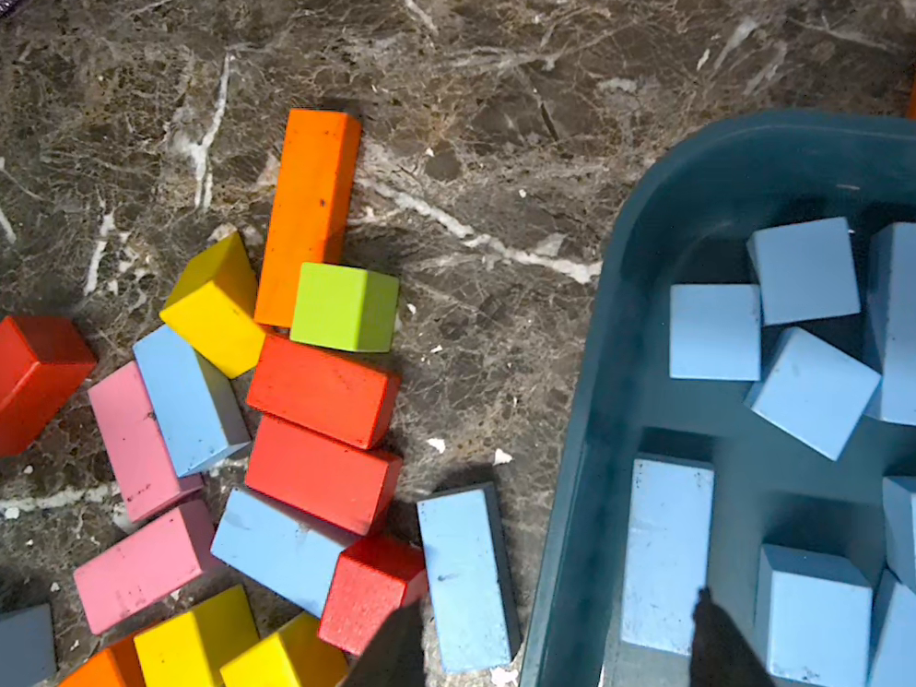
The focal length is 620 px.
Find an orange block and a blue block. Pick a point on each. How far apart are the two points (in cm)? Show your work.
Orange block: pixel (308, 222), depth ≈ 26.6 cm
Blue block: pixel (461, 517), depth ≈ 24.0 cm
Difference in the image plane ≈ 12.9 cm
Depth difference = 26.6 - 24.0 = 2.6 cm
Straight-line distance = sqrt(difference in the image plane^2 + depth difference^2) = sqrt(12.9^2 + 2.6^2) = 13.2 cm
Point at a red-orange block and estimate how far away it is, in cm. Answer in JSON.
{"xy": [25, 372], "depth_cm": 27.1}
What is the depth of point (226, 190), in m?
0.293
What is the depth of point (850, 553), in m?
0.222
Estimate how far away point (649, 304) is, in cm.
23.4
